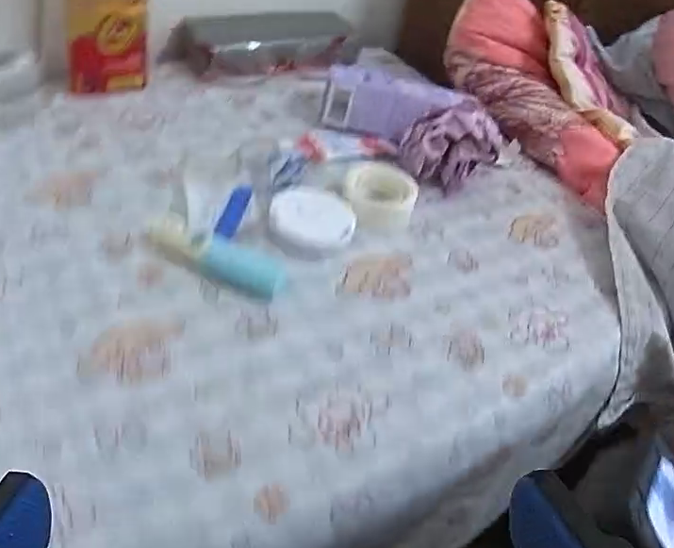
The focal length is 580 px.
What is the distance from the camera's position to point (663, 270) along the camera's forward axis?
35.1cm

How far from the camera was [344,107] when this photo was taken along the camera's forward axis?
1.330 ft

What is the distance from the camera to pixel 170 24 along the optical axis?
17.73 inches

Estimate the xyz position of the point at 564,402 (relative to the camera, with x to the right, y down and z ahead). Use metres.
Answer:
(0.126, 0.068, 0.297)

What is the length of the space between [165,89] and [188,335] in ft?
0.78

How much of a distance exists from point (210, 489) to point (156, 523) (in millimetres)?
26

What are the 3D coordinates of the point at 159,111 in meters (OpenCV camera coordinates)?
(-0.125, -0.118, 0.393)

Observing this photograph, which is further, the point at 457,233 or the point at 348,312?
the point at 457,233

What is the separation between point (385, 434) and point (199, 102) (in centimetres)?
28.4

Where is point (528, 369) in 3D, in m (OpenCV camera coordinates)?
(0.102, 0.049, 0.294)

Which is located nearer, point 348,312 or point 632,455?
point 632,455

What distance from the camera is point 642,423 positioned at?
390 mm

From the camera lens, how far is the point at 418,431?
25.3cm

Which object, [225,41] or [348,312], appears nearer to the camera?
[348,312]

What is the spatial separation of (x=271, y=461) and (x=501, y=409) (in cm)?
11.8

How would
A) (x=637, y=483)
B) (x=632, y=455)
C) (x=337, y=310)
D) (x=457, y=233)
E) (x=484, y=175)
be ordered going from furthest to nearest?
1. (x=484, y=175)
2. (x=457, y=233)
3. (x=337, y=310)
4. (x=632, y=455)
5. (x=637, y=483)

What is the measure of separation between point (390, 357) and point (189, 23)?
0.34 m

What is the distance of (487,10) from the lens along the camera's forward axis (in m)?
0.45

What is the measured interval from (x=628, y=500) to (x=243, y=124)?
1.111 ft

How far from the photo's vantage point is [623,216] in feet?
1.26

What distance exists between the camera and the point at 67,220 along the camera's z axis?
0.30m

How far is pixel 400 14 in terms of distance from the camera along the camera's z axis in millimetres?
575

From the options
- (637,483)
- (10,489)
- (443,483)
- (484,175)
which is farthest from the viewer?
(484,175)
